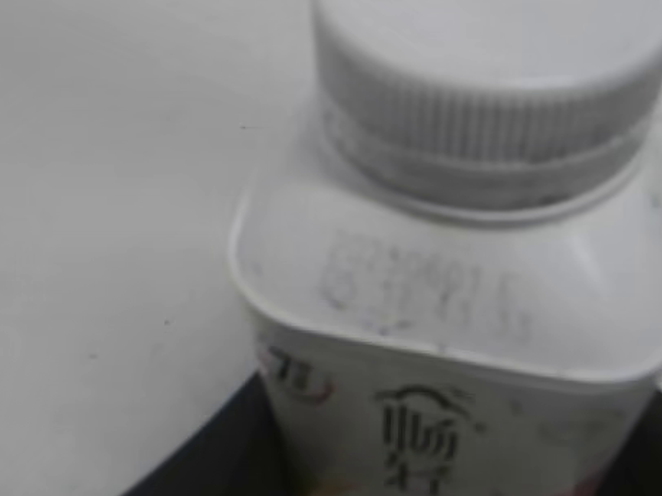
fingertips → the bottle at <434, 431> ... 1.7 inches
